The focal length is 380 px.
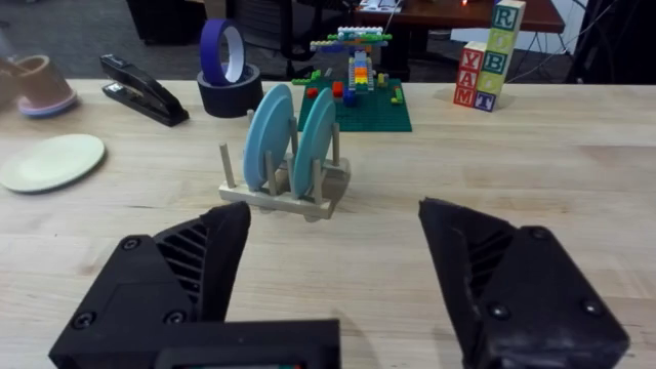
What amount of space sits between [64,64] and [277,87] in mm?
3435

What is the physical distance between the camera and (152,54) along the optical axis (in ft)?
10.167

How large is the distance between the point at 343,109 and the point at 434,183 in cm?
19.9

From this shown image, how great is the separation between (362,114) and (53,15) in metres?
4.804

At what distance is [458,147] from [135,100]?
48.4 centimetres

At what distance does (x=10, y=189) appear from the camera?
43.4cm

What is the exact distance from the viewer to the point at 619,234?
37.3 cm

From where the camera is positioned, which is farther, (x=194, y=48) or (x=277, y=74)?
(x=194, y=48)

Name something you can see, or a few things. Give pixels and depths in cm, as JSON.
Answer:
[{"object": "pale cream-yellow plate", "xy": [50, 162], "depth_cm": 47.5}, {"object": "light blue plate", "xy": [268, 135], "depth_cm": 36.3}, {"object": "small wooden dish rack", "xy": [275, 195], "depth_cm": 40.1}, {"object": "teal plate", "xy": [315, 141], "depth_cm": 34.6}]

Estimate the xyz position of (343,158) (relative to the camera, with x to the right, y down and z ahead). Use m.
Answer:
(0.015, -0.026, 0.475)

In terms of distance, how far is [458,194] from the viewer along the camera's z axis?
0.422 metres

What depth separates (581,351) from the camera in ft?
0.315

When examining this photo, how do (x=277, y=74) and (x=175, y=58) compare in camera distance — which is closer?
(x=277, y=74)

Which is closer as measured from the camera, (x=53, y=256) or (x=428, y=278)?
(x=428, y=278)

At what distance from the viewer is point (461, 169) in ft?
1.497

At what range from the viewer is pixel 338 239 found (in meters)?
0.373

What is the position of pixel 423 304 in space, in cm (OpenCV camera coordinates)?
(7.7, 10.6, 31.6)

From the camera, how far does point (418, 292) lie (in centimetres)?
32.5
